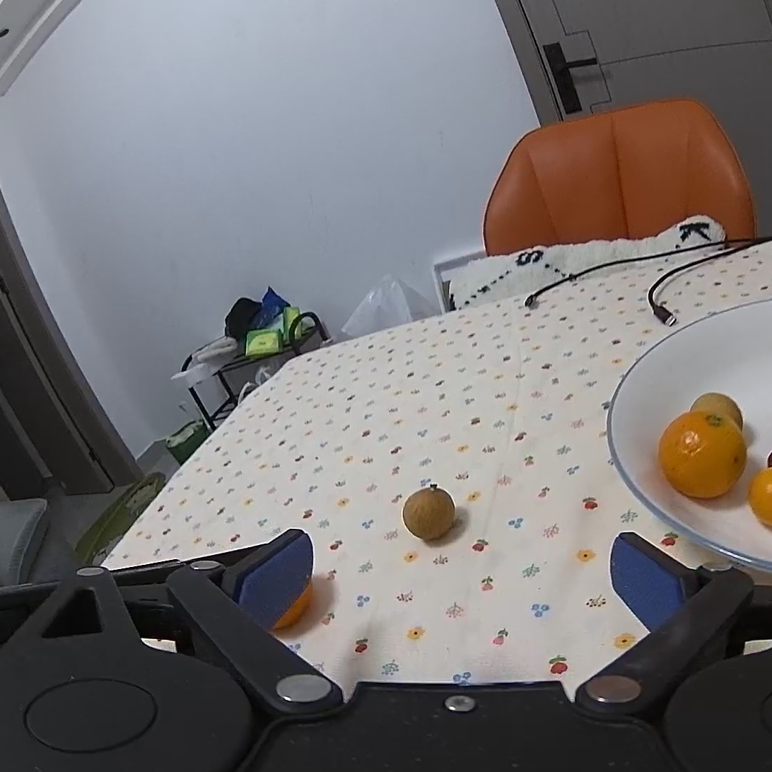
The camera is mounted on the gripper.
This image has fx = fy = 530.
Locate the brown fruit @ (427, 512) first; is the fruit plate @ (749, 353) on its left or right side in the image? Right.
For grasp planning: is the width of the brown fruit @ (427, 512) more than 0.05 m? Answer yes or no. No.
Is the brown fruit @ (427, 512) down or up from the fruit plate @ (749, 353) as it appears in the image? Down.
